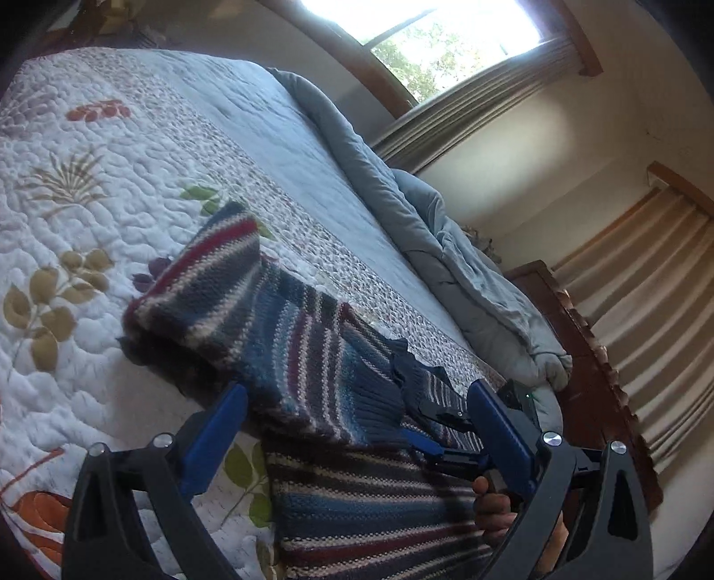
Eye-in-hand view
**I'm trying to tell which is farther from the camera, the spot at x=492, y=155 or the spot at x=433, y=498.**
the spot at x=492, y=155

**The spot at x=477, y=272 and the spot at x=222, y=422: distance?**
99.7 cm

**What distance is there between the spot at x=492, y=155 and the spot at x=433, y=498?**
209.0 cm

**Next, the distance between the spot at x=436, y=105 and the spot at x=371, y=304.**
157.5 cm

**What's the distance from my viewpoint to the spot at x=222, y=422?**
8.6 cm

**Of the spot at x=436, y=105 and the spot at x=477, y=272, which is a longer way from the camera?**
the spot at x=436, y=105

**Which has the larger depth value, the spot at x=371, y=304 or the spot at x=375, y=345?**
the spot at x=371, y=304

